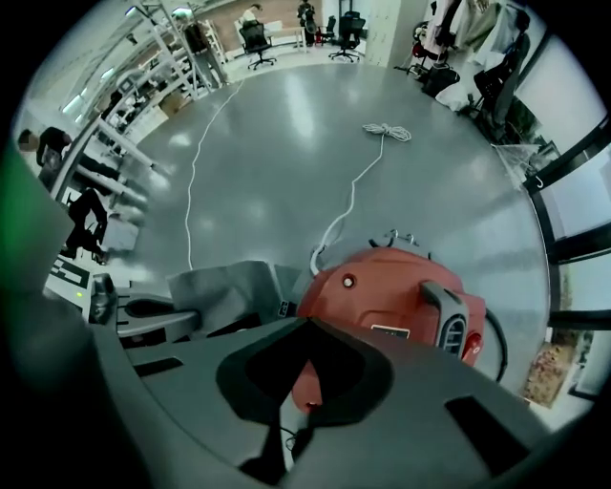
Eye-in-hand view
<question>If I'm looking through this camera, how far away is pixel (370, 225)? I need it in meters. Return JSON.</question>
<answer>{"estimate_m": 0.56}</answer>
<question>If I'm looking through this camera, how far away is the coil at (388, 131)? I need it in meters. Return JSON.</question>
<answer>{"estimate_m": 0.64}</answer>
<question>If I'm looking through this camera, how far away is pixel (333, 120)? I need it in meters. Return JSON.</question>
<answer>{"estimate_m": 0.71}</answer>
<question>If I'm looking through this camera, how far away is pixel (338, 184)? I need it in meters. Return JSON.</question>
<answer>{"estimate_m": 0.61}</answer>
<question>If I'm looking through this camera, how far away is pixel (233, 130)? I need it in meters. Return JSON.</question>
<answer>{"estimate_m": 0.78}</answer>
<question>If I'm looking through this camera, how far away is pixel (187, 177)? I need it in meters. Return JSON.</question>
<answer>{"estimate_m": 0.74}</answer>
